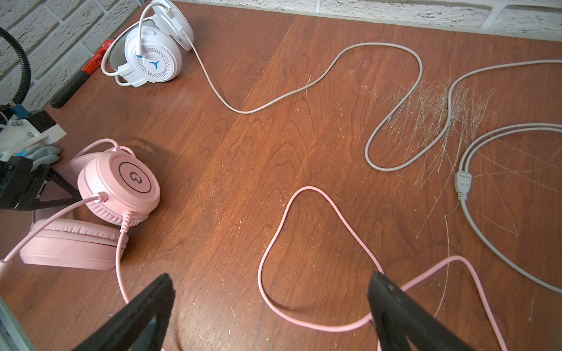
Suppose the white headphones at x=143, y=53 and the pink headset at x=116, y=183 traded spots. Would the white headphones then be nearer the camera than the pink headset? yes
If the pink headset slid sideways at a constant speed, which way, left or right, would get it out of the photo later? right
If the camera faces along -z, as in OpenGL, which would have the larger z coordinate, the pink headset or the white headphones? the pink headset
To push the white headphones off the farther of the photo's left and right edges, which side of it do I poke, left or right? left
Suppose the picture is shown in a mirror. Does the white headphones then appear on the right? yes
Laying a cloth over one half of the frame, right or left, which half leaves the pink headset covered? left
